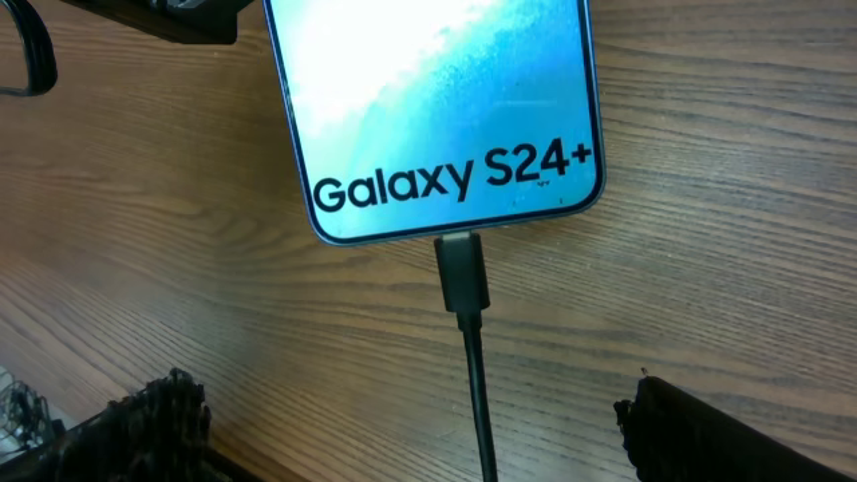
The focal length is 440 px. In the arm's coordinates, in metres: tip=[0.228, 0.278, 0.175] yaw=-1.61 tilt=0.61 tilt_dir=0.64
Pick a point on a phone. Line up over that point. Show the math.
Phone: pixel (442, 87)
Going straight down, the gripper lands at: (547, 306)
Offset right in the picture ~ 0.002 m
Offset up in the picture ~ 0.071 m
Picture right, in the arm's axes = (cos(yaw), sin(yaw)) = (cos(-1.61), sin(-1.61)) = (-0.039, -0.999)
Picture up, in the arm's axes = (-sin(yaw), cos(yaw)) = (0.999, -0.039)
Move = offset right * picture right + offset up * picture up = 0.002 * (-0.039, -0.999) + 0.071 * (0.999, -0.039) = (0.071, -0.005) m
Target = tip + move = (0.228, 0.278) + (0.071, -0.005) = (0.299, 0.273) m
Length of the move = sqrt(0.071**2 + (-0.005)**2) = 0.071 m
Lined up before moving (within 0.02 m)? 0.071 >= 0.02, so no
